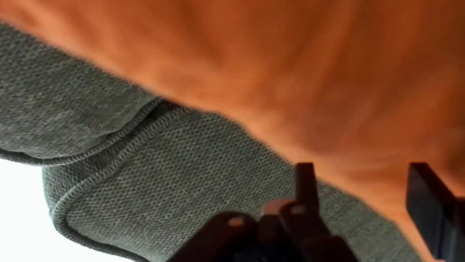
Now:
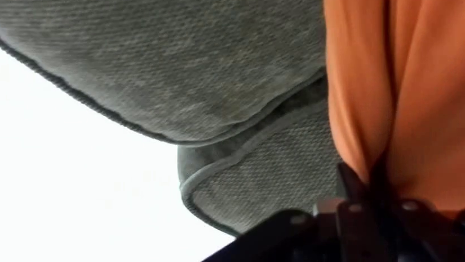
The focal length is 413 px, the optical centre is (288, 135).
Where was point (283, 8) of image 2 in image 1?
hidden
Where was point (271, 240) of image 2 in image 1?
on the gripper
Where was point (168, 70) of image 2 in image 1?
[29, 77]
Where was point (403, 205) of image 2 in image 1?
on the gripper
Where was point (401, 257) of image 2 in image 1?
on the gripper
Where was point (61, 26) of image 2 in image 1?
out of view
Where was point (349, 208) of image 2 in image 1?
on the gripper
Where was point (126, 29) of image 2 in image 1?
out of view
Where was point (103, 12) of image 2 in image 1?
out of view
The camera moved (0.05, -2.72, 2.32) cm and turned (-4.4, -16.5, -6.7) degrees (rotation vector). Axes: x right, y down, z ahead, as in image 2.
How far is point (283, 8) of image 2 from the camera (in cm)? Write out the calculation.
Match in image 1: hidden, so can't triangulate
Depth by eye ~ 22.3 cm
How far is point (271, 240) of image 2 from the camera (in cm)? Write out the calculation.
Match in image 1: it moves with the camera, so can't triangulate
Depth by eye ~ 11.0 cm
